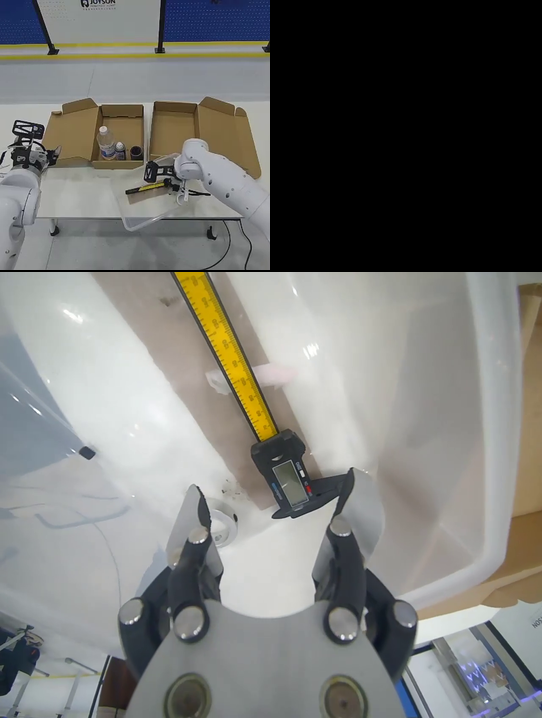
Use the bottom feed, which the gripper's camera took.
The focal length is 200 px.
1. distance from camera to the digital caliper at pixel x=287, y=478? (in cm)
14.3cm.
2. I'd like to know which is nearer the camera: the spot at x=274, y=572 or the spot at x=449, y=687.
Going with the spot at x=274, y=572.
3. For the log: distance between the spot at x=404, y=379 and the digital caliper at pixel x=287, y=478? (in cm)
The distance is about 9.9cm.
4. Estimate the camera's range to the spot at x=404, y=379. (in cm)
About 12.7cm.
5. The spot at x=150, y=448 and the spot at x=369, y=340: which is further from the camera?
The farther one is the spot at x=150, y=448.
